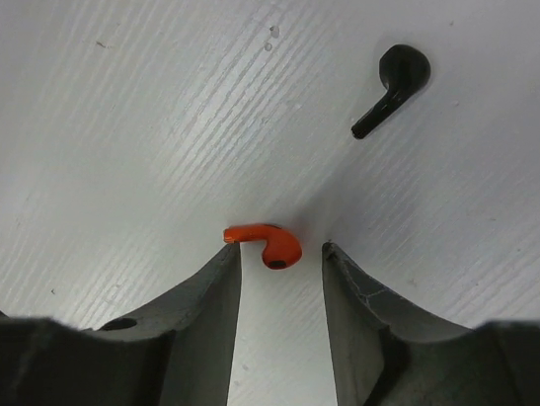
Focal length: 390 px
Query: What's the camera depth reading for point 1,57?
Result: Around 0.159 metres
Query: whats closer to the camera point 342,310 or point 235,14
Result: Point 342,310
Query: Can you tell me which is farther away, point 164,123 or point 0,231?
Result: Point 0,231
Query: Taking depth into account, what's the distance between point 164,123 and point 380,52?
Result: Around 0.083 metres
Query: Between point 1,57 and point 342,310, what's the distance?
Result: Around 0.164 metres
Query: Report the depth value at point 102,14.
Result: Around 0.144 metres
